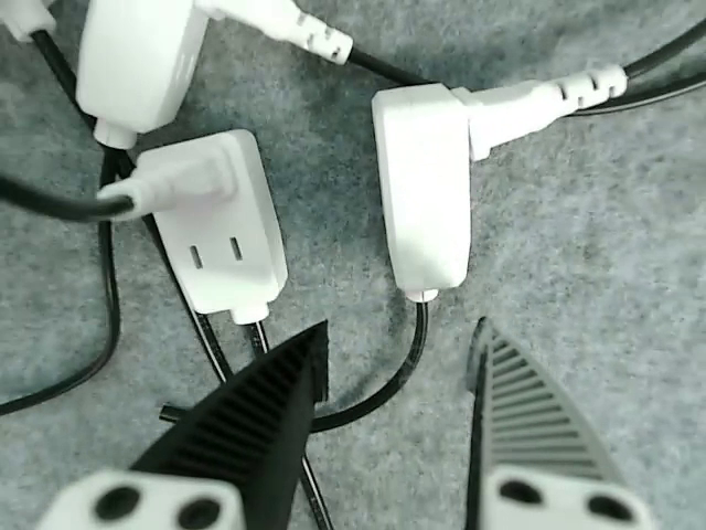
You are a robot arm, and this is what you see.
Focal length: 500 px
open gripper how much for the white plastic socket block seen at (420, 120)?

Roughly 2.0 cm

How long do you think the white plastic socket block seen at (420, 120) is?

Roughly 5.0 cm

How far away does the white plastic socket block seen at (420, 120) sit from the point where this was shot?

Roughly 11.1 cm

Checking: how far is the plug seen at (140, 44) from my camera right now?

Roughly 11.3 cm

How far would I have to move to get from the plug seen at (140, 44) to the white plastic socket block seen at (420, 120) in a straight line?

Roughly 6.6 cm

